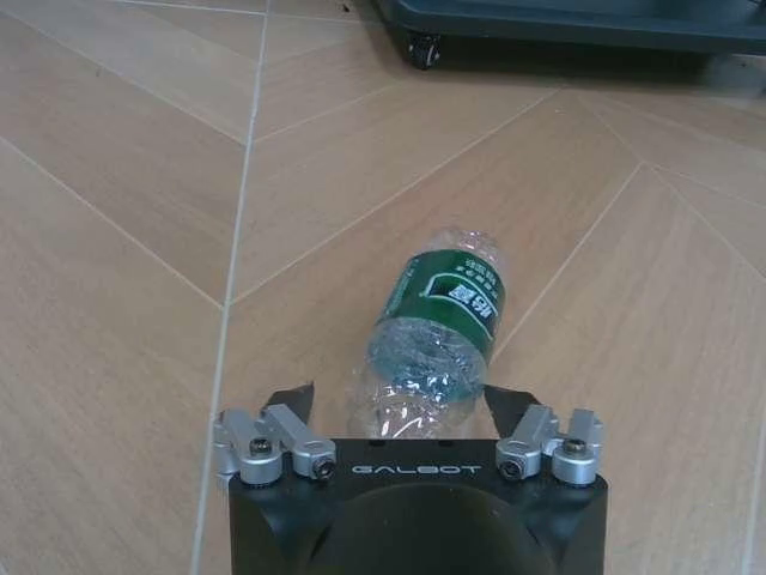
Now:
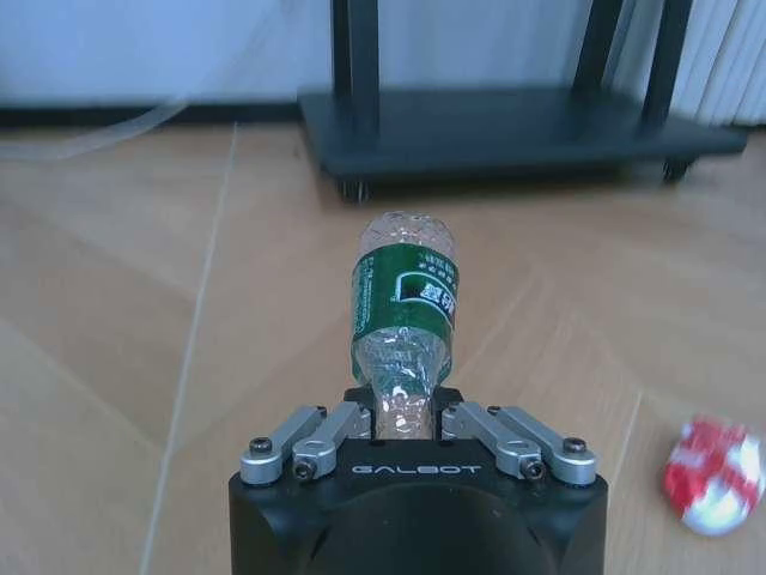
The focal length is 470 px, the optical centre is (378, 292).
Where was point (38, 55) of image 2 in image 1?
out of view
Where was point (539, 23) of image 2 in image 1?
out of view
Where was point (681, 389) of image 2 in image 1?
out of view
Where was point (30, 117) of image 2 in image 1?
out of view
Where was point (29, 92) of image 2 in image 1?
out of view
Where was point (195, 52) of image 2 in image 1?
out of view
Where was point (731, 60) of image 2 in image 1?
out of view
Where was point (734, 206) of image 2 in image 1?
out of view
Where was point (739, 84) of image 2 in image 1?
out of view
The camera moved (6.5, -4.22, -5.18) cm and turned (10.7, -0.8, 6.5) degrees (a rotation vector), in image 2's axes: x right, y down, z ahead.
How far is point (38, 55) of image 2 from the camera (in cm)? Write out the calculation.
Match in image 1: out of view, so can't triangulate
Estimated depth ≈ 86.8 cm
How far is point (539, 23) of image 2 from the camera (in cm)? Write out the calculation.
Match in image 1: out of view, so can't triangulate
Estimated depth ≈ 100.2 cm
